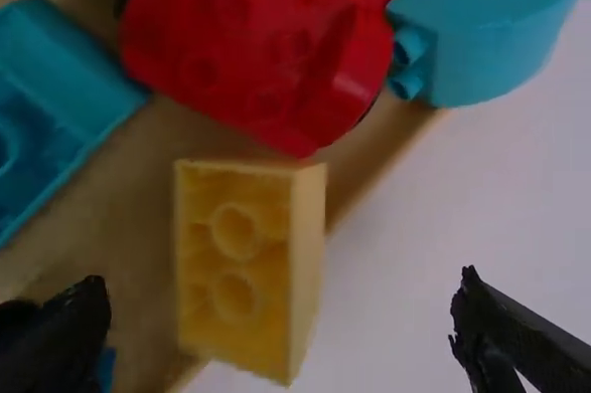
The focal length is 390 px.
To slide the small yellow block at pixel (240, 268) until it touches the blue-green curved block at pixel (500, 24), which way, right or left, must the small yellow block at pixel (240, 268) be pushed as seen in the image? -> Right.
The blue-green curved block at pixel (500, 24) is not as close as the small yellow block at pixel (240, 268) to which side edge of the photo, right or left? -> Left.
